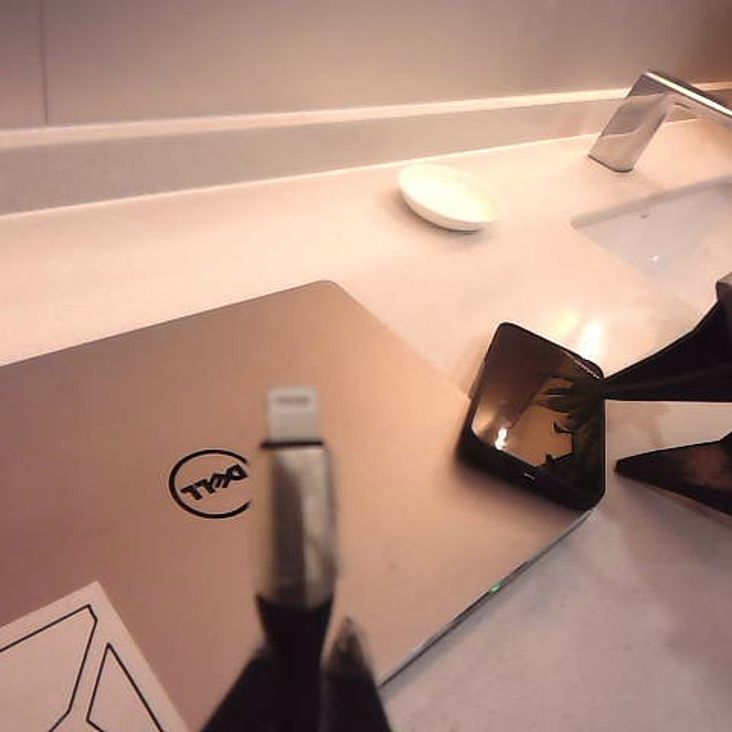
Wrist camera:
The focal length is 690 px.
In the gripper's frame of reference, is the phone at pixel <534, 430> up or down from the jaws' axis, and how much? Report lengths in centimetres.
Shift 14.0 cm down.
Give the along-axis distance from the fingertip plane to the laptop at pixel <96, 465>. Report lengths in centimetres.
Around 18.3 cm forward.
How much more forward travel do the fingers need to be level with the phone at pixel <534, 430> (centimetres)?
About 25.9 cm along the axis.
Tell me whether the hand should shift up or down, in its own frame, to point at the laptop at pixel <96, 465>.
It's down in the gripper's frame.
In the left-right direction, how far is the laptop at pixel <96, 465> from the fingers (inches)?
4.6 in left, more or less.
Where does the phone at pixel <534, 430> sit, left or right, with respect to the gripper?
The answer is right.
